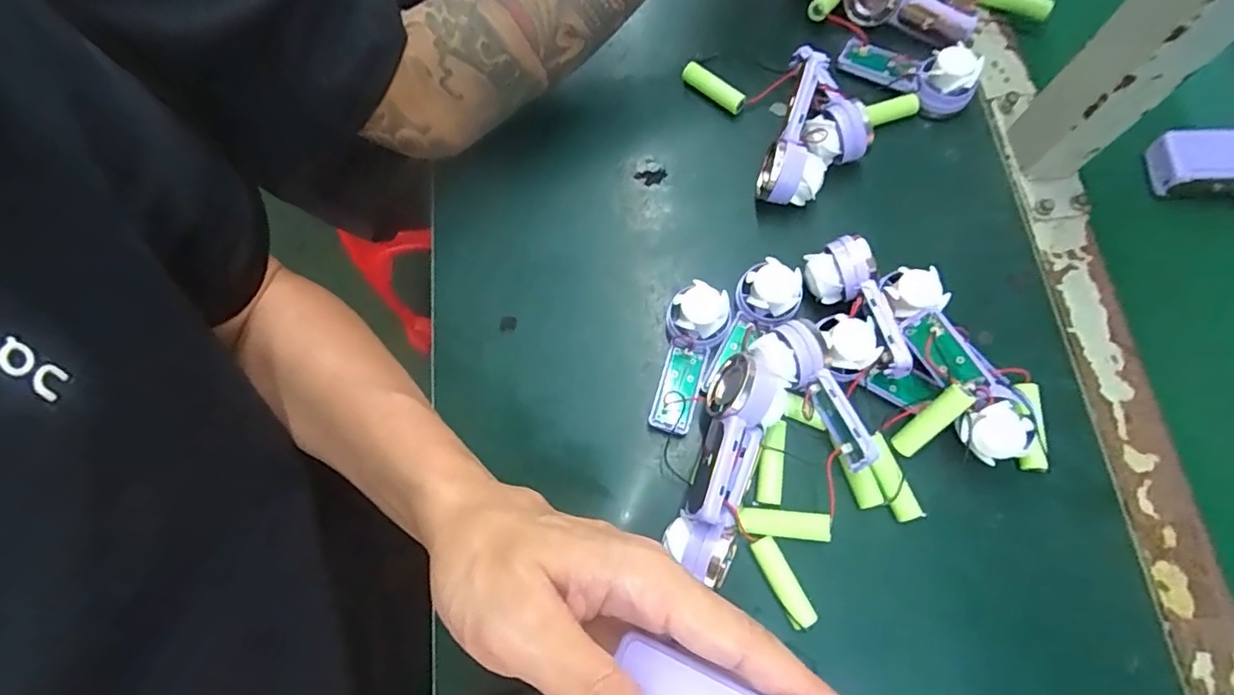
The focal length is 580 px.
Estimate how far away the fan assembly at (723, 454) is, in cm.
32.2
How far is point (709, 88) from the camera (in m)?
0.424
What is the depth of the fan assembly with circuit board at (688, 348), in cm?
35.3
